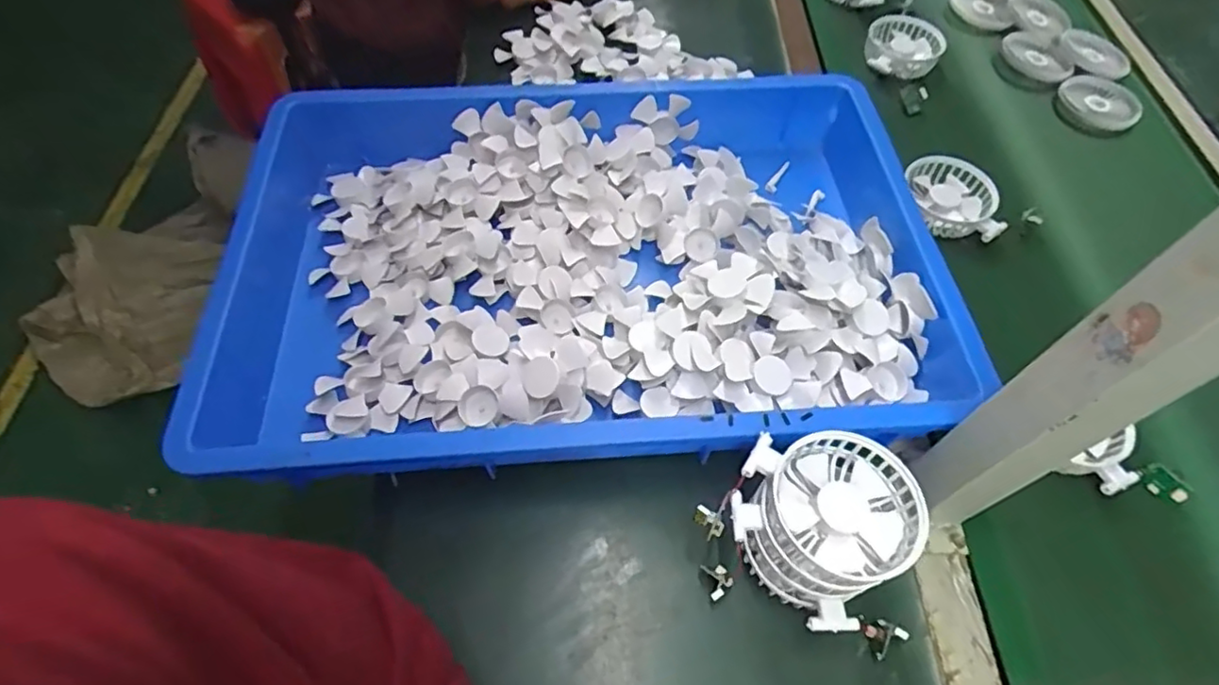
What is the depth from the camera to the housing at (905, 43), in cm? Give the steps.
Edge pixels: (864, 46), (947, 46)
Physical span across the line of sight ≈ 10.3 cm
Apparent span = 947 - 864 = 83 px
Focal length ≈ 610 px
Distance = focal length × physical span / apparent span = 610 × 10.3 / 83 = 75.7 cm
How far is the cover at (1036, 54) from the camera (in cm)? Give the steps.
Edge pixels: (1002, 39), (1067, 77)
Physical span across the line of sight ≈ 9.6 cm
Apparent span = √((1067 - 1002)² + (77 - 39)²) = 75 px
Distance = focal length × physical span / apparent span = 610 × 9.6 / 75 = 78.1 cm
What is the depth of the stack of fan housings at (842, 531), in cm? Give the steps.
Edge pixels: (833, 430), (833, 633)
Physical span across the line of sight ≈ 13.7 cm
Apparent span = 633 - 430 = 203 px
Distance = focal length × physical span / apparent span = 610 × 13.7 / 203 = 41.2 cm
